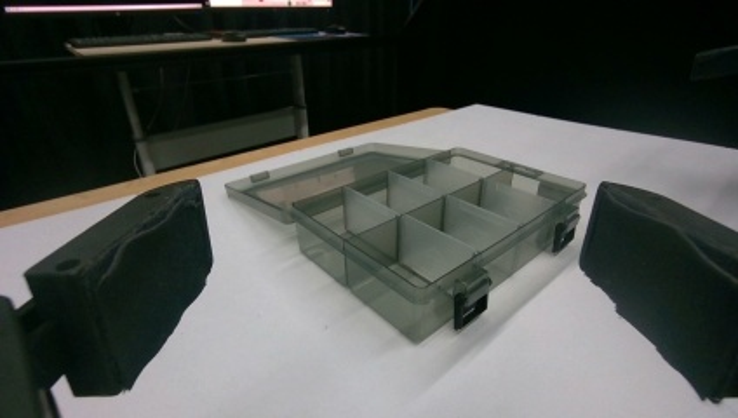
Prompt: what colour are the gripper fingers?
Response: the gripper fingers are black.

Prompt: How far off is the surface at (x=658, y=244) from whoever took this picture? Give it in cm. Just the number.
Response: 7.3

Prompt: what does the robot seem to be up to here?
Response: it seems to be reaching toward the open container on the table, maybe to grab it or close it.

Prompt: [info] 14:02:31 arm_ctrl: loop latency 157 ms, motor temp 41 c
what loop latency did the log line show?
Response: the loop latency was 157 ms.

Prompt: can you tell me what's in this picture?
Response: a see-through grey plastic organizer with dividers sits open on a white surface between two gripper fingers, with a desk and lit screens in the dark background.

